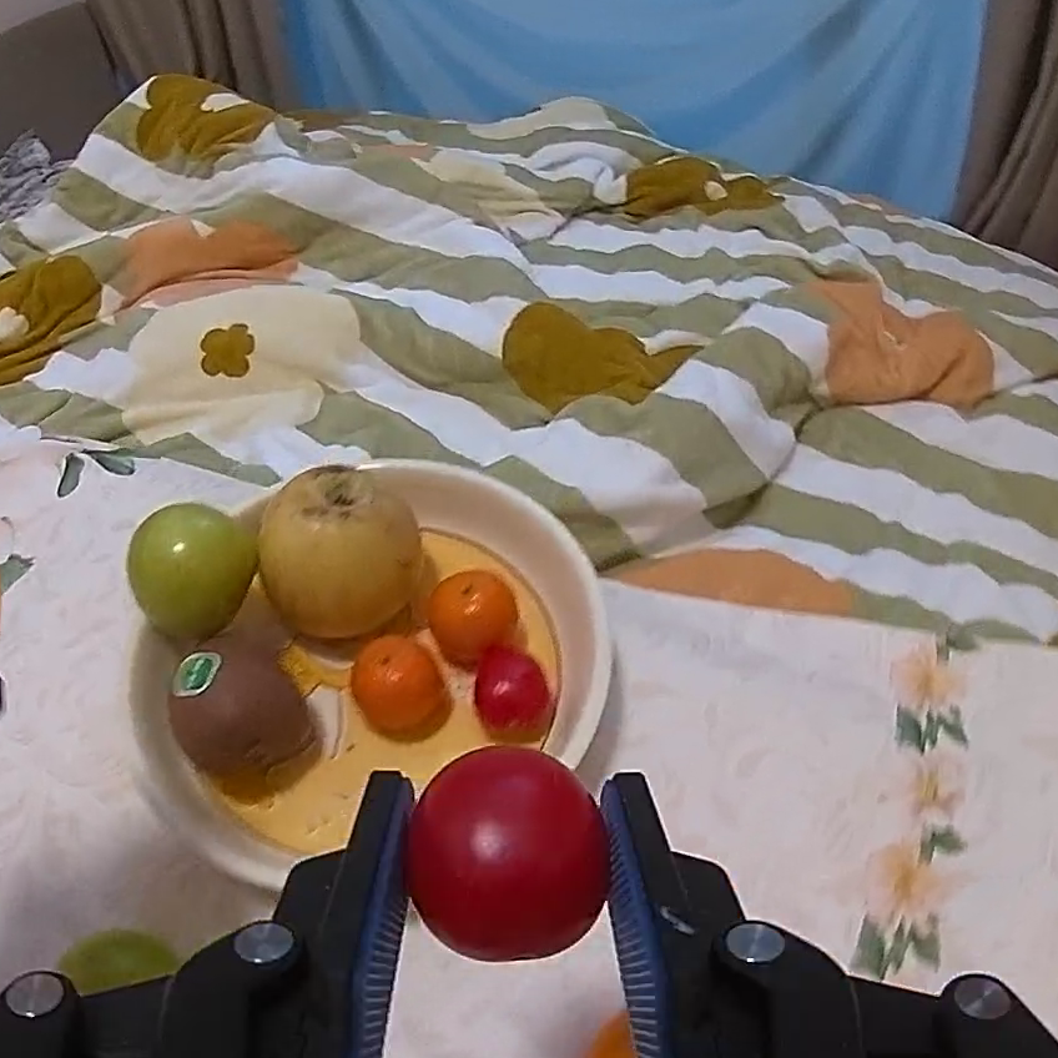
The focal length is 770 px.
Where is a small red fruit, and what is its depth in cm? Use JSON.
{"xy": [510, 688], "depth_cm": 28.7}
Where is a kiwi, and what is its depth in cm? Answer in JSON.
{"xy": [240, 711], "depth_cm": 26.9}
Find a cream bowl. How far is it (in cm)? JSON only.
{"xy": [583, 603], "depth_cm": 30.6}
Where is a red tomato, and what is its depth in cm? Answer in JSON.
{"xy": [508, 852], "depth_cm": 10.4}
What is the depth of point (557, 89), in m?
1.23
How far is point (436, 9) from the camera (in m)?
1.16
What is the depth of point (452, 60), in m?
1.25
